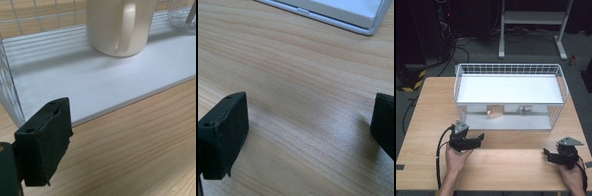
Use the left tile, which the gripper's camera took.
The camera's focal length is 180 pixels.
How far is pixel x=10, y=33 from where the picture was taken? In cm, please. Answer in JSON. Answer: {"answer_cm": 27.5}
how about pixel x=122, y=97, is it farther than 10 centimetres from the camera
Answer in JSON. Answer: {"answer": true}
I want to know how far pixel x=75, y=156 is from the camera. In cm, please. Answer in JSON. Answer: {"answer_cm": 17.1}
